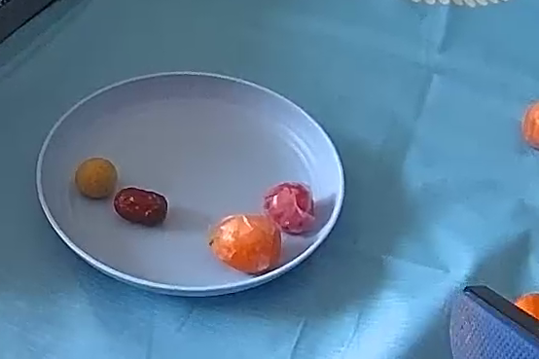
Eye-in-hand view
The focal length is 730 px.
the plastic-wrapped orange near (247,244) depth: 40.8 cm
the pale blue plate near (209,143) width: 19.2 cm
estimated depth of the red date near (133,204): 43.9 cm
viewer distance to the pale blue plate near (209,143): 50.1 cm
